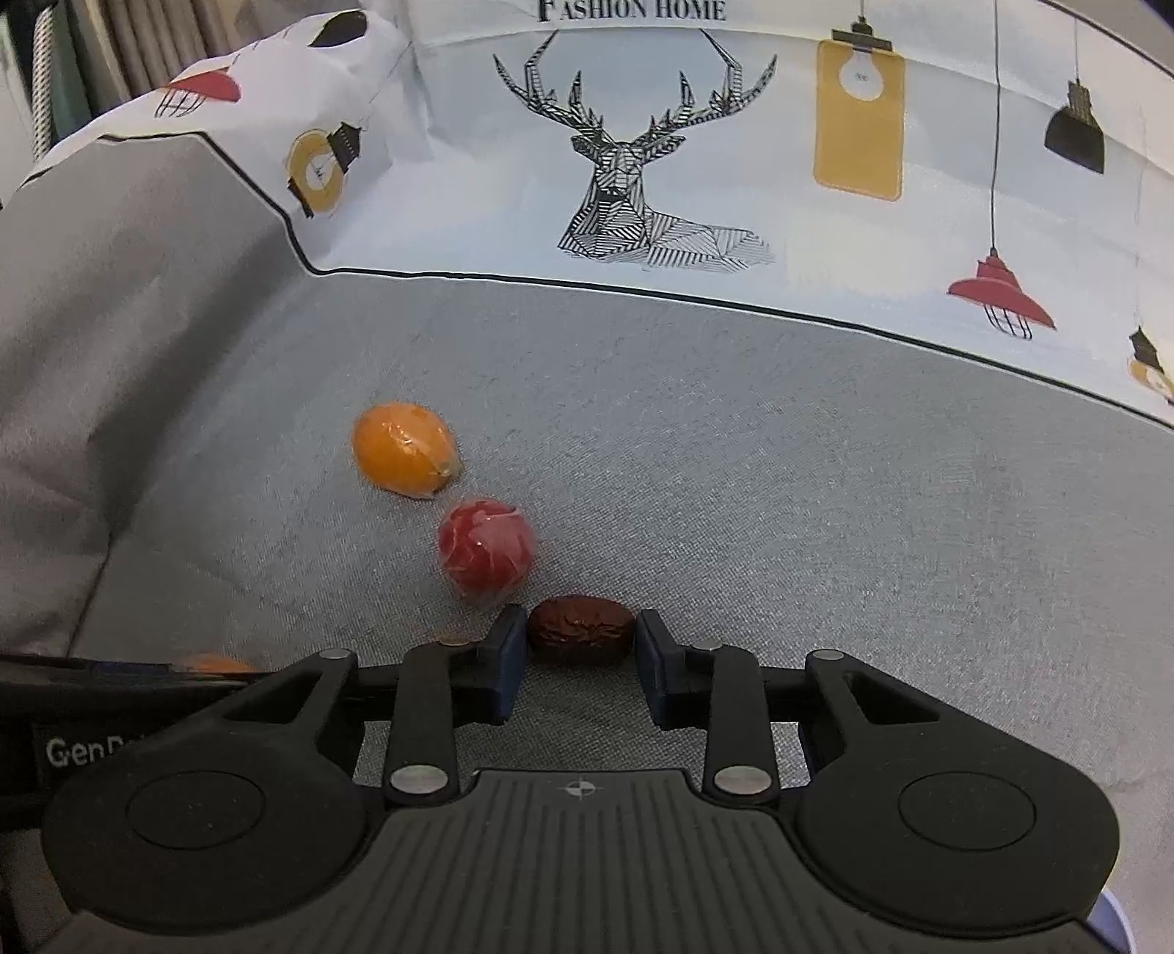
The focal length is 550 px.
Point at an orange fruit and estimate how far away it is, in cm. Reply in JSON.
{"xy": [404, 452], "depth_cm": 19.3}
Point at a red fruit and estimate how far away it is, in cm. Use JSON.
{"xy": [486, 547], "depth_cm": 16.7}
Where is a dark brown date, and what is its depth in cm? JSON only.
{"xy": [582, 632], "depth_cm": 15.0}
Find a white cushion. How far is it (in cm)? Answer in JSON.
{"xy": [661, 147], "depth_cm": 30.5}
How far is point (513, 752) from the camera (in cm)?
15.1
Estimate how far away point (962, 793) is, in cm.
4.6
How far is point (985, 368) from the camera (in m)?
0.221
